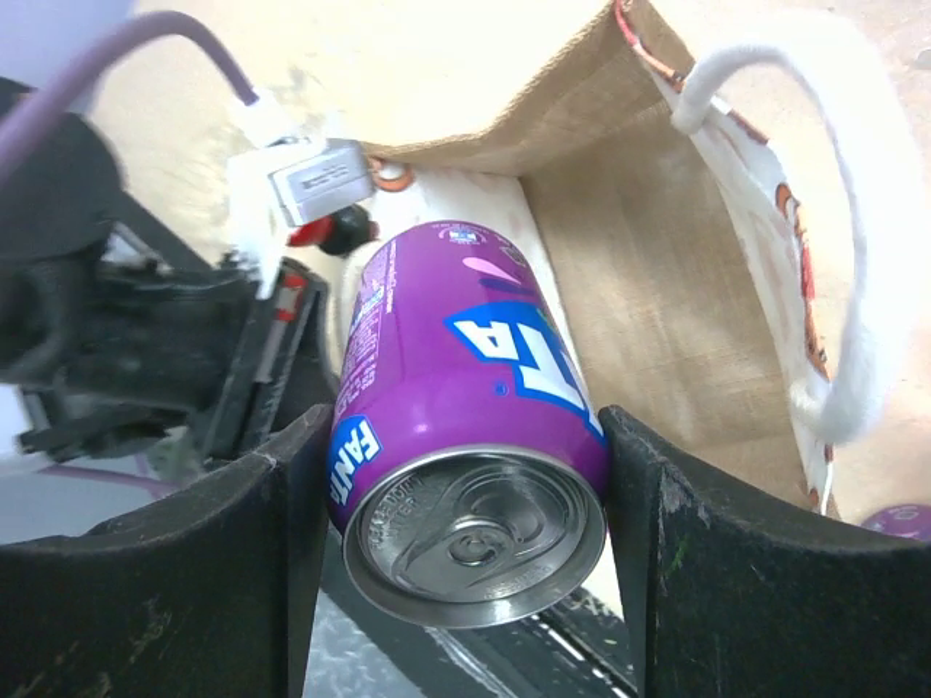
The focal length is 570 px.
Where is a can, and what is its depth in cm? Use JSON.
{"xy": [466, 438], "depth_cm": 10.7}
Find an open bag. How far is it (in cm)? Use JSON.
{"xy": [684, 278], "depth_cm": 35.1}
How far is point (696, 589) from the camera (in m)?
0.081
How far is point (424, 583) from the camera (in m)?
0.123
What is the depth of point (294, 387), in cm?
26.6
